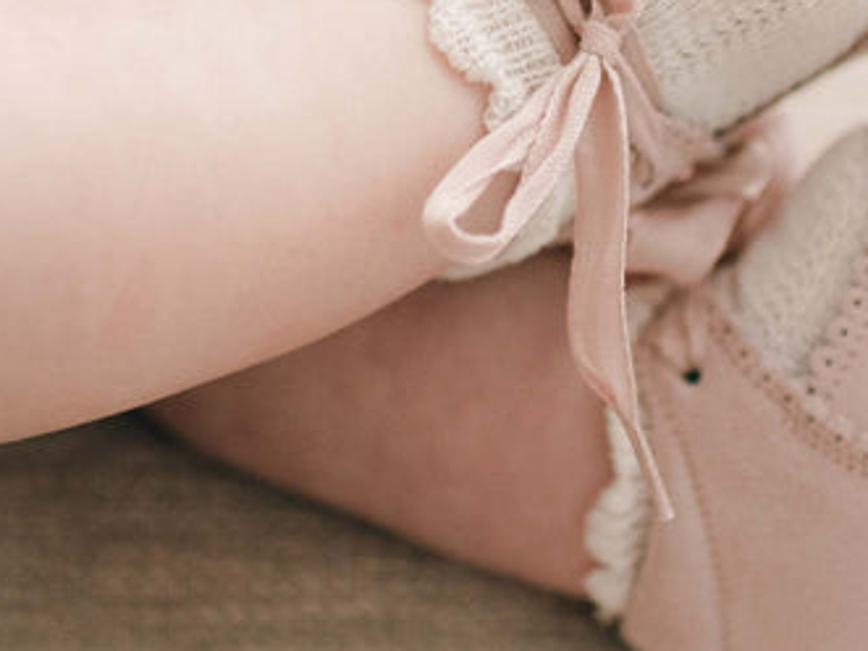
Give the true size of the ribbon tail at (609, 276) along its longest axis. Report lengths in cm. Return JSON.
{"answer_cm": 5.0}

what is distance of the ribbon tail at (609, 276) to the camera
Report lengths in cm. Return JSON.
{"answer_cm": 29.5}

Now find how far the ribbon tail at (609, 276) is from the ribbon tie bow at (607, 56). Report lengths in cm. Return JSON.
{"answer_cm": 2.5}

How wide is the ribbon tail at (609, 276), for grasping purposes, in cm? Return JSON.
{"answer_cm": 0.6}

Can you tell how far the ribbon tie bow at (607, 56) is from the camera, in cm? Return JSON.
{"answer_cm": 30.0}

